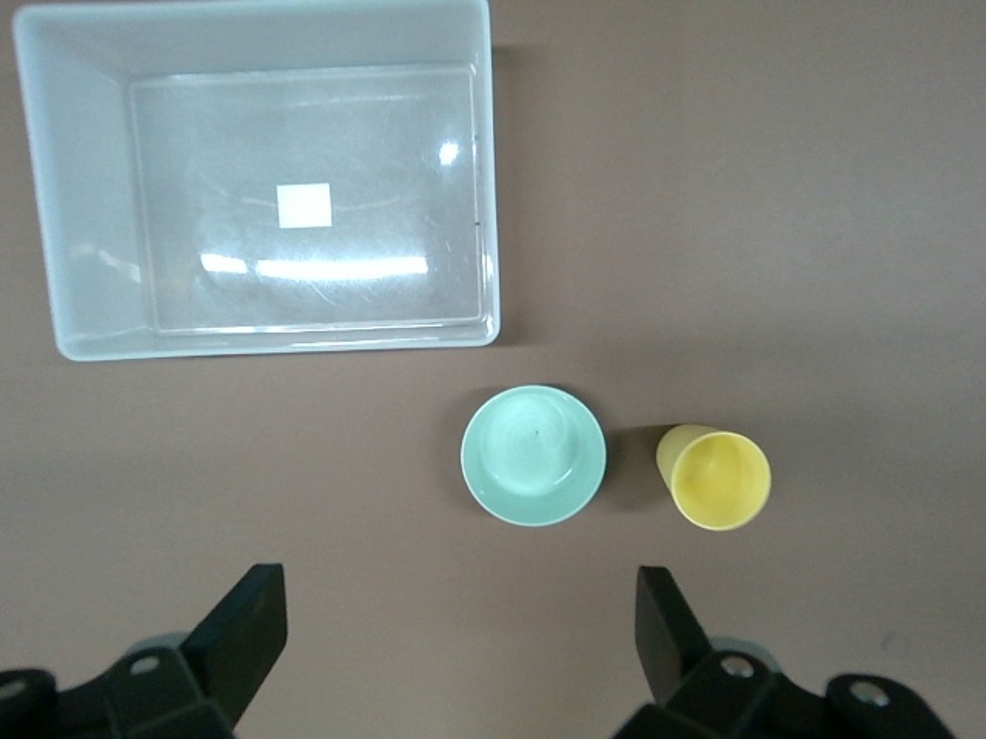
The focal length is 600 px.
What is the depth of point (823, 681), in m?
0.561
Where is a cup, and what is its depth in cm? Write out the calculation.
Position in the image: (714, 470)
Edges: (699, 525), (723, 431)
Span in pixels = sqrt((723 - 699)^2 + (525 - 431)^2) = 97 px
Actual span ≈ 8.0 cm
Distance from the camera = focal length * actual span / span in pixels = 600 * 8.0 / 97 = 49.5 cm
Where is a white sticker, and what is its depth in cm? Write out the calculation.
Position in the image: (302, 203)
Edges: (277, 207), (330, 204)
Span in pixels = sqrt((330 - 277)^2 + (207 - 204)^2) = 53 px
Actual span ≈ 4.5 cm
Distance from the camera = focal length * actual span / span in pixels = 600 * 4.5 / 53 = 50.9 cm
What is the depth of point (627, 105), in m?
0.499
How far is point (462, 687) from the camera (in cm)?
56.3
